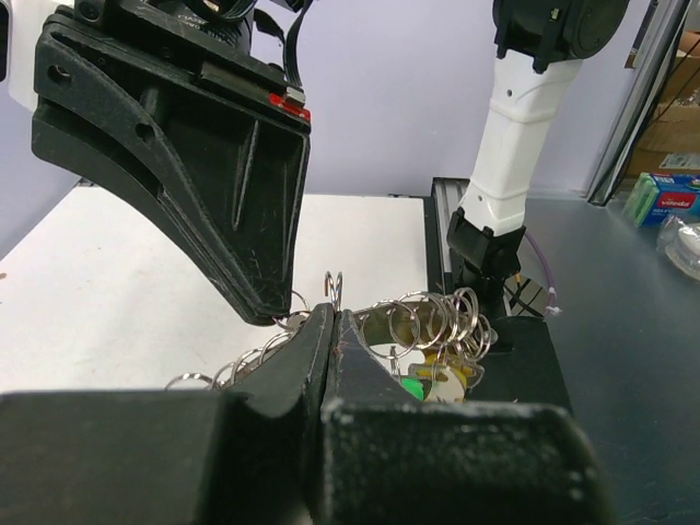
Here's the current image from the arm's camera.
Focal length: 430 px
| the point at (440, 132) observed depth | 773 millimetres |
| range the point at (593, 222) to the point at (658, 191) | 104 millimetres |
| the point at (665, 485) compared to the point at (109, 256), nearer | the point at (665, 485) |
| the point at (254, 283) range from camera | 159 millimetres |
| the point at (353, 139) depth estimate | 795 millimetres |
| distance from camera to the point at (593, 222) | 747 millimetres |
| the point at (658, 191) camera depth | 683 millimetres |
